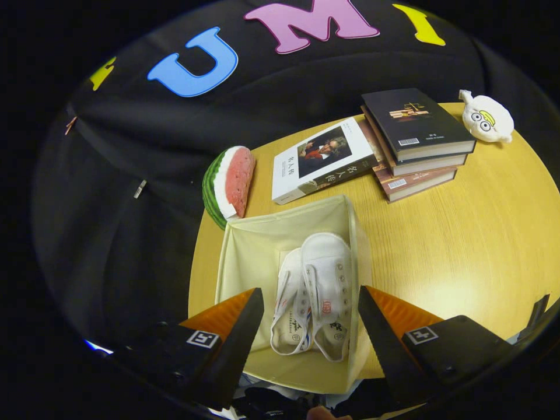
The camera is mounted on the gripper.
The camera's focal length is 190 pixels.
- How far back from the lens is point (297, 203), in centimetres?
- 46 cm
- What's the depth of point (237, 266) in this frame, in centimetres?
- 28 cm
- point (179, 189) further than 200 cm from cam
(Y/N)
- N
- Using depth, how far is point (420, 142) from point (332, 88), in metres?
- 0.44 m
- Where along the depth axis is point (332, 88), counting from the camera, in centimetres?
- 50 cm
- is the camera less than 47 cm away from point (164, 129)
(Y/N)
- N
